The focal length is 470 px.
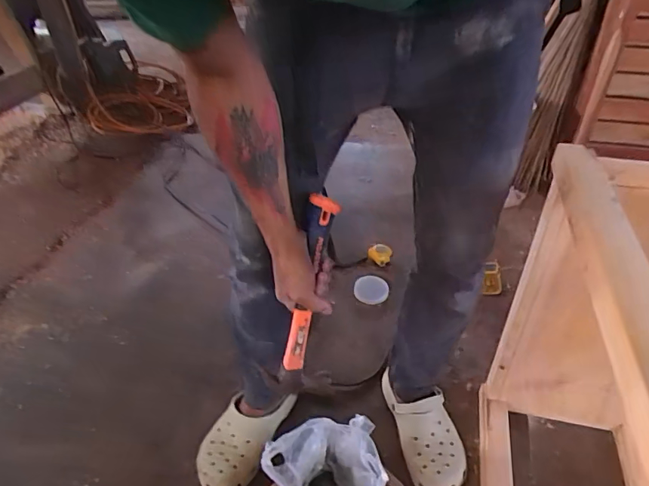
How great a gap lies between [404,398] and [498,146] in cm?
54.5

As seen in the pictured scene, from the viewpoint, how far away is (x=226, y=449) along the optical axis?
86.7 centimetres

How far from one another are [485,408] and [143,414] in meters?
0.700

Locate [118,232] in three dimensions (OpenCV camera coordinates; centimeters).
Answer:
(-61.5, -3.0, 141.2)

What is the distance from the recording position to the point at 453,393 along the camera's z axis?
3.283ft

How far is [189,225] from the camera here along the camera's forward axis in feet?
4.955

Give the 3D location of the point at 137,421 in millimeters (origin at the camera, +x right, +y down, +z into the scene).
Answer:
(-382, 365, 966)

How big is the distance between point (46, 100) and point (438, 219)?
1.824m

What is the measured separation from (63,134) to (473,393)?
1654mm

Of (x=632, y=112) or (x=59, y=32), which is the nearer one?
(x=632, y=112)

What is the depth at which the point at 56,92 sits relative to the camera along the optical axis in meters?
1.710

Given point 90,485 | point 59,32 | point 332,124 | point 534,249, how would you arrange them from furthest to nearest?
point 59,32 → point 90,485 → point 534,249 → point 332,124

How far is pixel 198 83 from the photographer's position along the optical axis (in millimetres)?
490

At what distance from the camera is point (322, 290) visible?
0.658 metres

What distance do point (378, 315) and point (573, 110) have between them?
87.3cm

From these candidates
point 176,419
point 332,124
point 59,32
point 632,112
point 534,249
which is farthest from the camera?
point 59,32

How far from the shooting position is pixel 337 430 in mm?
800

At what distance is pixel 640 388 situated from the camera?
1.185ft

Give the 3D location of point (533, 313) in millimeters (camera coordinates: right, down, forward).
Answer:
(347, 117, 783)

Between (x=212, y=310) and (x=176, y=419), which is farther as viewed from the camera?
(x=212, y=310)

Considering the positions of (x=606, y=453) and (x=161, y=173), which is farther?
(x=161, y=173)

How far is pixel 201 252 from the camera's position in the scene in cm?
143.1

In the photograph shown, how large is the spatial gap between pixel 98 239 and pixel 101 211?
0.171 metres
